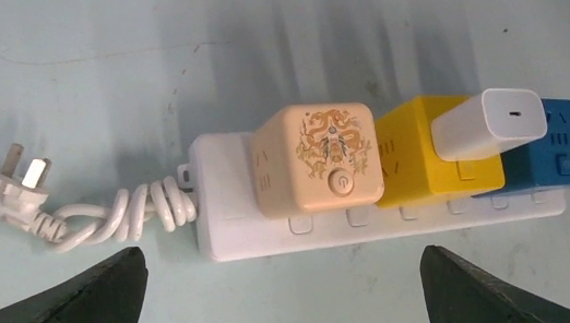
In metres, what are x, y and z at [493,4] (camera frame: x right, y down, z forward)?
(0.191, -0.143, 0.437)

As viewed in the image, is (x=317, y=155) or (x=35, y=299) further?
(x=317, y=155)

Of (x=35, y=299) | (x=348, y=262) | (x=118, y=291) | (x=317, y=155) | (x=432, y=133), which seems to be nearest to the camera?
(x=35, y=299)

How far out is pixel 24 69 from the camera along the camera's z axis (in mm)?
287

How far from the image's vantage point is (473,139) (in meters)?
0.244

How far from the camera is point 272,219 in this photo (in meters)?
0.289

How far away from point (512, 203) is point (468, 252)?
0.052 m

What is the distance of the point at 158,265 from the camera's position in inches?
11.43

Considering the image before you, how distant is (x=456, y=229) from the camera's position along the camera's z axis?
375mm

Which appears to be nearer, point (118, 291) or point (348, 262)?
point (118, 291)

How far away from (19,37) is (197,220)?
15.4 centimetres

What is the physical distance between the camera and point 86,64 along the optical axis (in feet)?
0.986

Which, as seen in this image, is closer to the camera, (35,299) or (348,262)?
(35,299)

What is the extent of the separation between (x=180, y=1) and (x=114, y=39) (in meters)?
0.054

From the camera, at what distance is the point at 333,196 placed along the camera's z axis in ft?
0.798

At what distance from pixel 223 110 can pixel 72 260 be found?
135mm

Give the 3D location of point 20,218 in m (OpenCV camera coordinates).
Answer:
(-0.144, 0.031, 0.253)

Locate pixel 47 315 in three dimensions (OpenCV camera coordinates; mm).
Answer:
(-45, 29, 87)

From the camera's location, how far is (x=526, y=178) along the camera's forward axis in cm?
29.9

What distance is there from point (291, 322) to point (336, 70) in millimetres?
190

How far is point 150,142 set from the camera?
30.5 cm

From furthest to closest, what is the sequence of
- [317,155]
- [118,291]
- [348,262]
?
[348,262] > [317,155] > [118,291]

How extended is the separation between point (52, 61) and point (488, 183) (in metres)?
0.275
